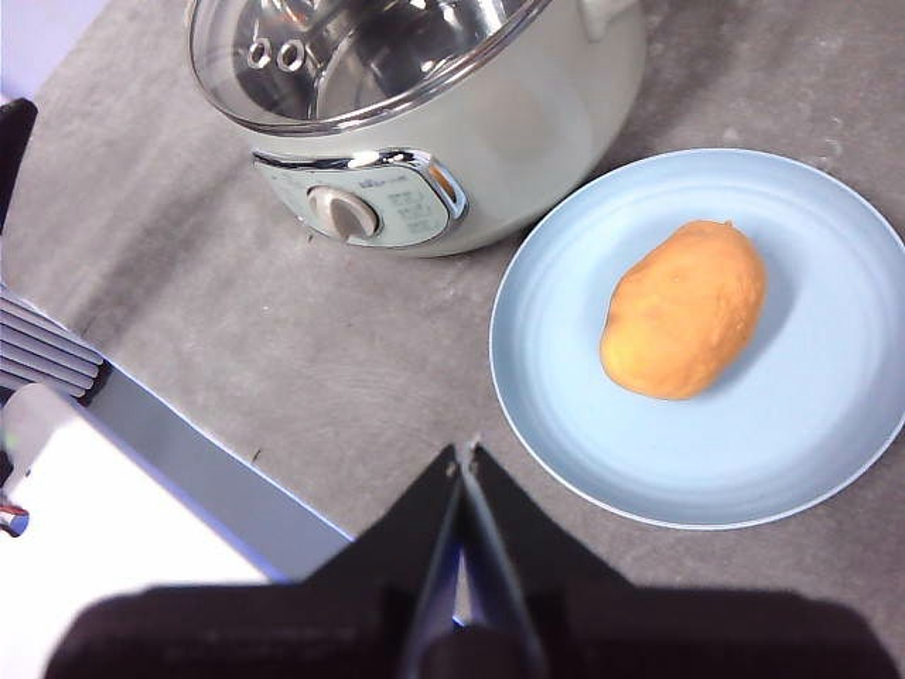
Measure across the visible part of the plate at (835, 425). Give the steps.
Physical span ≈ 19.9 cm
Opposite edges: (697, 149), (697, 529)
Apparent span = 529 − 149 = 380 px
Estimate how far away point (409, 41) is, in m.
0.450
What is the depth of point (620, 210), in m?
0.364
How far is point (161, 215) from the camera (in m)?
0.540
